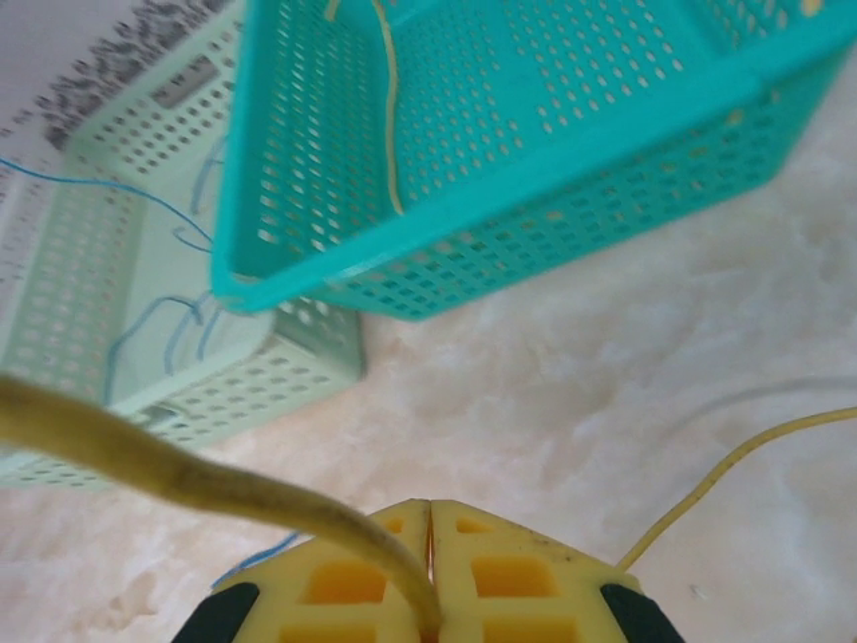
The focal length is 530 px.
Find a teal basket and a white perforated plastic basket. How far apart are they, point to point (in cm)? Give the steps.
Teal basket: pixel (579, 77), depth ~ 30.1 cm
White perforated plastic basket: pixel (90, 253), depth ~ 44.5 cm
Gap across the image ~ 38.4 cm
Depth gap = 44.5 - 30.1 = 14.4 cm
Straight-line distance = sqrt(gap across the image**2 + depth gap**2) = sqrt(38.4**2 + 14.4**2) = 41.0 cm
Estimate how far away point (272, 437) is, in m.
0.31
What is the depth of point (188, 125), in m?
0.48
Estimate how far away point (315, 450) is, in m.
0.29
